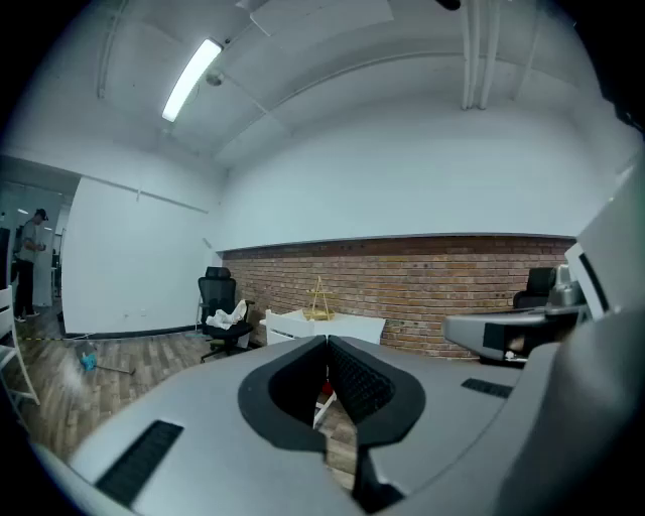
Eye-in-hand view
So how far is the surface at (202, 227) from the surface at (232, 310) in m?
1.6 meters
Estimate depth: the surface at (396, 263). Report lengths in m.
1.2 meters
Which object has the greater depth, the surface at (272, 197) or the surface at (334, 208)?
the surface at (272, 197)
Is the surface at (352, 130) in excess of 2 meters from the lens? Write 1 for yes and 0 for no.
0
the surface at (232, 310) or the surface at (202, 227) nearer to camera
the surface at (232, 310)
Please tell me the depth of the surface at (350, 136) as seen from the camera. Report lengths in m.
1.3 meters
